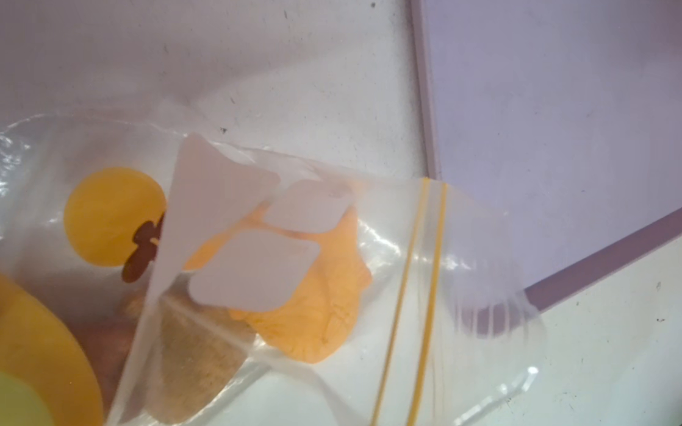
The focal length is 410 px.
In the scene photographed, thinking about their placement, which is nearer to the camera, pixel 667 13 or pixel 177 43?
pixel 177 43

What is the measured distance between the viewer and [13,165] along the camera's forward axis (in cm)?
12.8

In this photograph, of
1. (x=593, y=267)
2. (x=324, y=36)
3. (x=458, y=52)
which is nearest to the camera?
(x=324, y=36)

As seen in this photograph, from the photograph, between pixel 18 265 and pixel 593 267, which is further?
pixel 593 267

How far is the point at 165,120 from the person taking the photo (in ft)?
0.454

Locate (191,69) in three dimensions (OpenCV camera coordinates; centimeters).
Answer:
(-4.7, -4.3, 13.7)

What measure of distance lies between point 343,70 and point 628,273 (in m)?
0.249

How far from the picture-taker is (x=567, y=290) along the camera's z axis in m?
0.233

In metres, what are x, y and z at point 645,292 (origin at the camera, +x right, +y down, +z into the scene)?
(0.230, 0.056, 0.286)

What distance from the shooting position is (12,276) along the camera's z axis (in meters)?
0.132

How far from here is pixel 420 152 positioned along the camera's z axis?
17.7 centimetres

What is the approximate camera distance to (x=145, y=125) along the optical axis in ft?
0.448

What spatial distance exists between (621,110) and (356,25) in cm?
16.7

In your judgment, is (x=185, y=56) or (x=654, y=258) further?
(x=654, y=258)

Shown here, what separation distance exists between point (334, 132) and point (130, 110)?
0.068 meters

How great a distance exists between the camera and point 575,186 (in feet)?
0.726

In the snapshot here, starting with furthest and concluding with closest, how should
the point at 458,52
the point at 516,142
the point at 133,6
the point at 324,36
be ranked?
the point at 516,142
the point at 458,52
the point at 324,36
the point at 133,6

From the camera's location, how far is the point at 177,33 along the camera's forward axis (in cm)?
13.4

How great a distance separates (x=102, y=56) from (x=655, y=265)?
0.348 meters

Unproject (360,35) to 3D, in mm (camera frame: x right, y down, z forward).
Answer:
(8, -62, 154)

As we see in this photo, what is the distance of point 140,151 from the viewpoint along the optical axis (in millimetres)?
138

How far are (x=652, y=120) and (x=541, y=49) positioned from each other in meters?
0.106

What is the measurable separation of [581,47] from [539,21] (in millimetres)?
32
